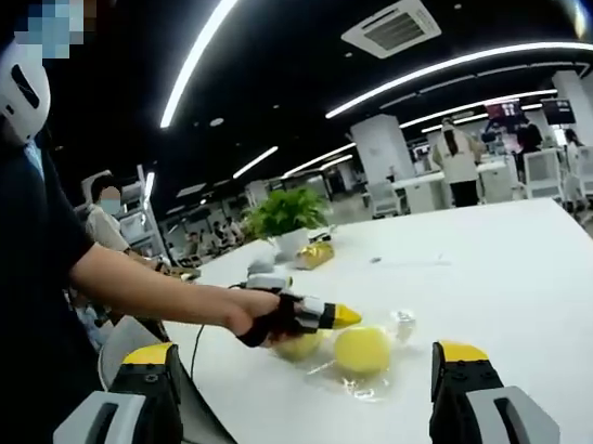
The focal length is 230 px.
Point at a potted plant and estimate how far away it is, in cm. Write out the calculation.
Position in the image: (285, 216)
Edges: (268, 239), (314, 193)
Apparent size = √((314 - 268)² + (239 - 193)²) = 65 px
True size ≈ 29.0 cm
Distance = focal length · true size / apparent size = 230 · 29.0 / 65 = 102.6 cm
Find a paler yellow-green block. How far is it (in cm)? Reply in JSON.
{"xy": [296, 348], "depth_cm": 36.8}
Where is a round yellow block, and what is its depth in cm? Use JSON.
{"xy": [364, 352], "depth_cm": 28.0}
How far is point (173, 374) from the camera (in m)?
0.080
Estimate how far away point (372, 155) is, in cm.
519.8
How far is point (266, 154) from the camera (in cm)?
513.6
